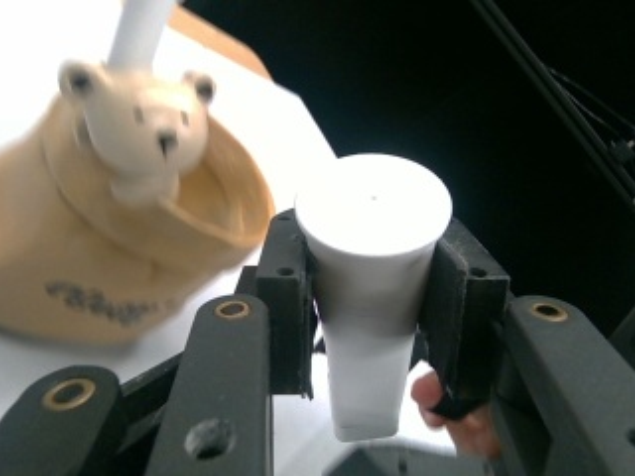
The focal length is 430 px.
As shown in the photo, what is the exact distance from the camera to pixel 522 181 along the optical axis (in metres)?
1.029

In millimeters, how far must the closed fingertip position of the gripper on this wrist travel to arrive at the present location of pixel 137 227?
59

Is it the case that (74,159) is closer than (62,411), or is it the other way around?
(62,411)

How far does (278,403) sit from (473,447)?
9.5 centimetres

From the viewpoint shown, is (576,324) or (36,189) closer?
(576,324)

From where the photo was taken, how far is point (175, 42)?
38.4cm

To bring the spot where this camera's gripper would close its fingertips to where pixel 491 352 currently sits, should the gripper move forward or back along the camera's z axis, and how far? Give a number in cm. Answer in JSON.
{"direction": "back", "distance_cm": 3.3}

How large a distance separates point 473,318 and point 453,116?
111.2cm

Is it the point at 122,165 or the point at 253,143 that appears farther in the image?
the point at 253,143

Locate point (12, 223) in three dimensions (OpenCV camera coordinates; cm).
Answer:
(-8.5, -0.4, 11.9)

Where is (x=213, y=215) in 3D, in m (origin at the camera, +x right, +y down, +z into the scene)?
(-0.043, -0.009, 0.176)

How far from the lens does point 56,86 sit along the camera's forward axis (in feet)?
0.742

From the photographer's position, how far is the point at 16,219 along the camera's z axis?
11.8 centimetres

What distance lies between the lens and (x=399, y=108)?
1.153 meters

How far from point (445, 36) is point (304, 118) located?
72.0cm

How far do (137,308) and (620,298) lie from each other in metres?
1.101

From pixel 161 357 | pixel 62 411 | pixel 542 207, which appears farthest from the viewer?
pixel 542 207

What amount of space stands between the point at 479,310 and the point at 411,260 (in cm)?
1.6

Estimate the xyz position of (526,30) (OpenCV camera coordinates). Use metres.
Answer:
(0.494, -0.490, 1.008)

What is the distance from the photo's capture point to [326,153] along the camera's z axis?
544 mm

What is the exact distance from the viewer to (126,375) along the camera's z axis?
164mm

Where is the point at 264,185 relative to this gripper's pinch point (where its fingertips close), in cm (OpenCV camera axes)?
(-3.1, -2.7, 5.7)

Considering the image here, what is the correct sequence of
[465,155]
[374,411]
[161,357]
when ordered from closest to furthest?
[374,411]
[161,357]
[465,155]

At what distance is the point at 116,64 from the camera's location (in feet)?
0.409

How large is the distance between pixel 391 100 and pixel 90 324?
113.1 centimetres

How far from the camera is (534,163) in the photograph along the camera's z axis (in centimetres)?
101.5

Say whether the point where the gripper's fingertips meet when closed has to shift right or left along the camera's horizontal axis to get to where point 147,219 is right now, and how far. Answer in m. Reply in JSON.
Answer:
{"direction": "left", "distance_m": 0.056}
